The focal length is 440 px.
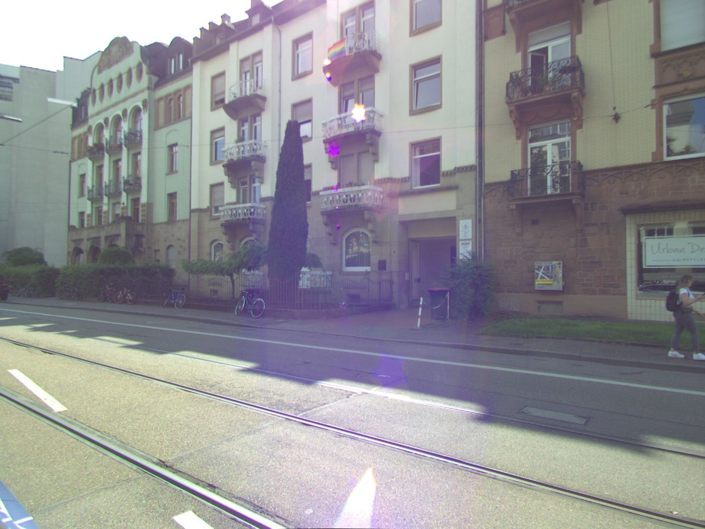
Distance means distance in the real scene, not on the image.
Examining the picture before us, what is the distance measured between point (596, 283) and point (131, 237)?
2894cm

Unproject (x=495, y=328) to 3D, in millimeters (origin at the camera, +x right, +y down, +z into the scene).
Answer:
(3825, 1675, 11972)

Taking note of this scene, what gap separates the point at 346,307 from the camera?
1782 centimetres

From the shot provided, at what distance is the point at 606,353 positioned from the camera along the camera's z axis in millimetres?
9217

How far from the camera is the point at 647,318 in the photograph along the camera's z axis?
47.9 feet

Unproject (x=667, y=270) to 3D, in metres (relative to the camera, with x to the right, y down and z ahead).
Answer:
(11.89, 0.24, 17.07)

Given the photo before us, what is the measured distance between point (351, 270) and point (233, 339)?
36.0ft

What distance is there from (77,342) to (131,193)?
26.6 metres

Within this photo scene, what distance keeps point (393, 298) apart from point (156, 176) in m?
22.0

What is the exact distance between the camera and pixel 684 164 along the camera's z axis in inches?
558

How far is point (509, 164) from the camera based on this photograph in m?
17.3

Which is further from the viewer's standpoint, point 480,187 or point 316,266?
point 316,266

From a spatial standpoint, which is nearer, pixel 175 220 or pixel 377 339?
pixel 377 339

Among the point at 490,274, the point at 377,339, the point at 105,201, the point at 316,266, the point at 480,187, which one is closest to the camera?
the point at 377,339

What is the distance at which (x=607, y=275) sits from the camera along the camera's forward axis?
50.0 ft

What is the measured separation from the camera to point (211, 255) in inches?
1122

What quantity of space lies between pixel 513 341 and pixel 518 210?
7263mm

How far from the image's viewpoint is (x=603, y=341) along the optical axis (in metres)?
10.2

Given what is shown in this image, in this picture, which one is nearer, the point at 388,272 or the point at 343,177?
the point at 388,272

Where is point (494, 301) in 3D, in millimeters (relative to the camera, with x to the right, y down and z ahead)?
(5398, 1361, 16975)

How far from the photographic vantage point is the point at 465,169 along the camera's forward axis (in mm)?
18009

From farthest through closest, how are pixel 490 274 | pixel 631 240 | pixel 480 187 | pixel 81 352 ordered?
pixel 480 187
pixel 490 274
pixel 631 240
pixel 81 352

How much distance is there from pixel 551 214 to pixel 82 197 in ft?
134
